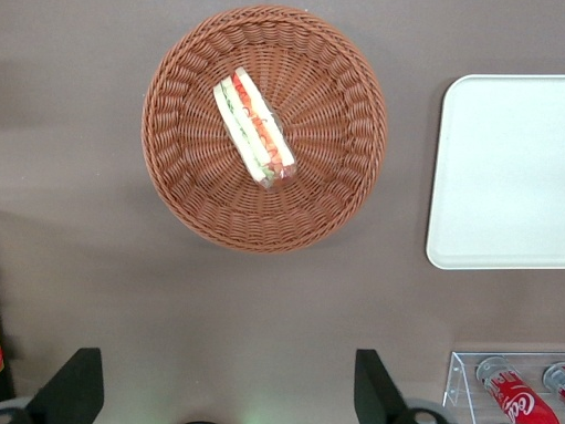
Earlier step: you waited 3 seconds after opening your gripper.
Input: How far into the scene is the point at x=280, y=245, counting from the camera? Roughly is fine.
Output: 55 centimetres
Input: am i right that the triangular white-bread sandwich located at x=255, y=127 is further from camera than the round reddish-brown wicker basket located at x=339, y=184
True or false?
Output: False
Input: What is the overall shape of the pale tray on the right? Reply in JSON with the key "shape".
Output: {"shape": "rounded rectangle"}
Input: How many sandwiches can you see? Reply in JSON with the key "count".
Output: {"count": 1}
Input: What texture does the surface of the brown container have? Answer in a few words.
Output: Woven wicker
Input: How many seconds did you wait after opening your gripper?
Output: You waited 3 seconds after opening your gripper.
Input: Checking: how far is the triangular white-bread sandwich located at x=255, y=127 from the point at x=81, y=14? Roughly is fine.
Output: 27 centimetres
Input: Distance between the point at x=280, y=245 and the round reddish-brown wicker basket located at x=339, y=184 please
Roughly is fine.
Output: 11 centimetres
